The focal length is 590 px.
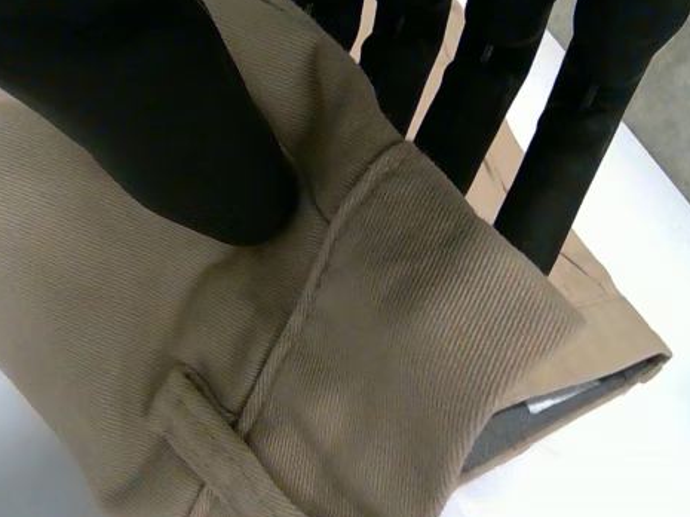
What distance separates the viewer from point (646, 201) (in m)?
0.565

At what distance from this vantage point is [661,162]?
648mm

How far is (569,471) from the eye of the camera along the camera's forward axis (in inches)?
10.23

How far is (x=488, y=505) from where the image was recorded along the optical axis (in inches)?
8.79

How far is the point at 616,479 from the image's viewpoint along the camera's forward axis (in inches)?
10.89

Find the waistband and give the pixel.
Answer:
(355,367)

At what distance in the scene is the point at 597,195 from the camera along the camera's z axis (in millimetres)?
504

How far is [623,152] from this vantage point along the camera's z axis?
0.611 m

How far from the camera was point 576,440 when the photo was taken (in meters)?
0.275
